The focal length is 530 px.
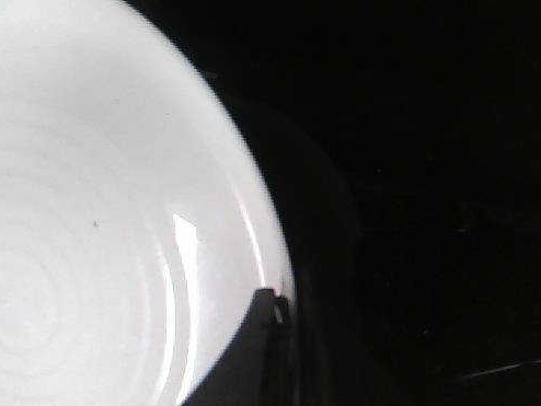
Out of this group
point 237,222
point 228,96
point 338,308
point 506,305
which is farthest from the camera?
point 228,96

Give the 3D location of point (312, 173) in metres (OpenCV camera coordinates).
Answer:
(0.014, -0.010, 0.174)

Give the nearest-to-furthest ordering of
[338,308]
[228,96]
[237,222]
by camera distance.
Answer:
[338,308] < [237,222] < [228,96]

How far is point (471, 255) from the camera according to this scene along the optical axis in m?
0.159

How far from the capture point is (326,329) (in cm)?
8.2

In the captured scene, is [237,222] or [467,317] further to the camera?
[467,317]

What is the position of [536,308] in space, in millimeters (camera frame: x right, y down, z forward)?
(76, 30, 154)

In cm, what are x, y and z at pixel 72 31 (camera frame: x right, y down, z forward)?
(-4.6, -4.0, 12.6)

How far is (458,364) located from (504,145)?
0.067 meters

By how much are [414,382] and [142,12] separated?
0.157 metres

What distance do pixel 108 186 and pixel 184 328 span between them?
0.125ft

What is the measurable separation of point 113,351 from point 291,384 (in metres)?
0.063

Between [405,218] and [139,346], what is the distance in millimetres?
86

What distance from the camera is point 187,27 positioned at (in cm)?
19.1

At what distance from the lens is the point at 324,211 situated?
0.567 ft

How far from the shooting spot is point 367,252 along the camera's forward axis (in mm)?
169

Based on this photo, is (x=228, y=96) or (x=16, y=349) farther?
(x=228, y=96)

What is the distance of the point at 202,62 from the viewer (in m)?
0.189

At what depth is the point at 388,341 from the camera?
0.546ft

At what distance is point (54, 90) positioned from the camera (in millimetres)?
131

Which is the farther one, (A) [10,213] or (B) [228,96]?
(B) [228,96]

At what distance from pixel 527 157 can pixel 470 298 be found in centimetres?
4.5

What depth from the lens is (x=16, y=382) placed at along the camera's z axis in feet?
0.448
